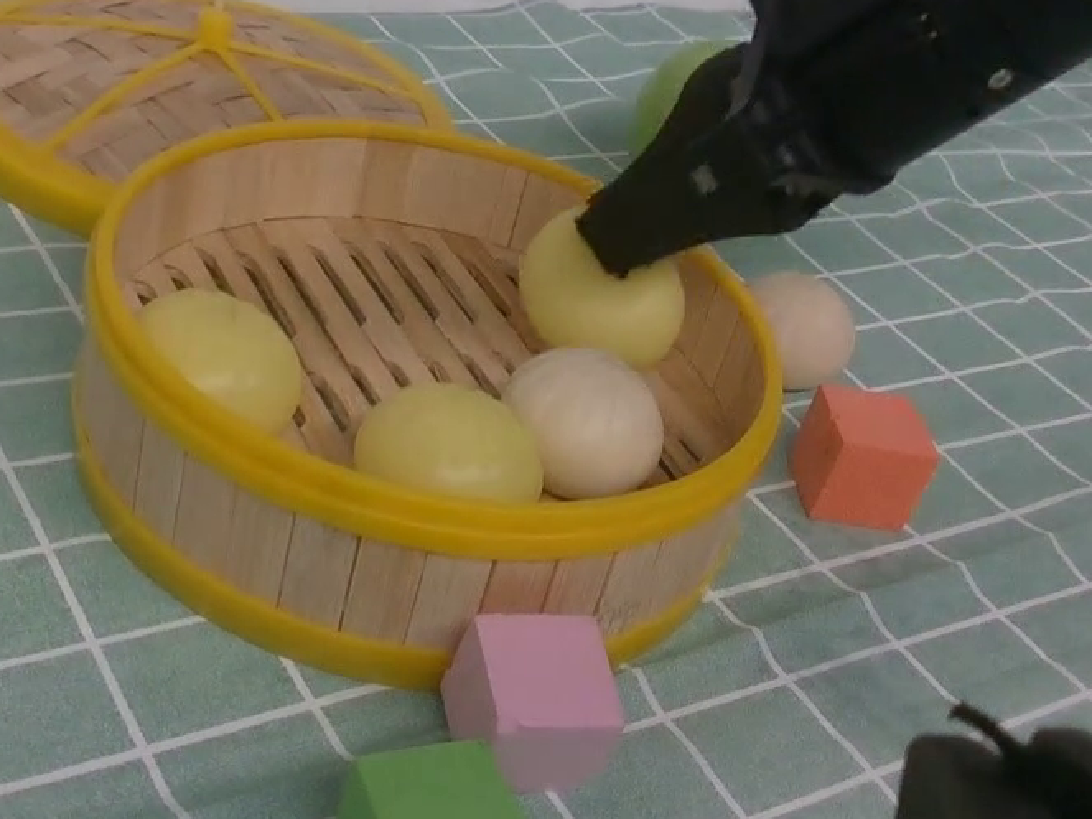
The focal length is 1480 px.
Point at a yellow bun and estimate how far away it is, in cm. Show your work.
Pixel: (593, 310)
Edge pixels: (525, 254), (676, 338)
Size in pixels = √((676 - 525)² + (338 - 254)²) = 173 px
Real size ≈ 5.9 cm
Depth = focal length · real size / size in pixels = 1480 · 5.9 / 173 = 50.5 cm
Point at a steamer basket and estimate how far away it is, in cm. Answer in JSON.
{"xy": [359, 224], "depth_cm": 55.3}
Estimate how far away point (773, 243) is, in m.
0.678
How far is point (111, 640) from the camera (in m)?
0.404
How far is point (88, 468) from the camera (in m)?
0.441
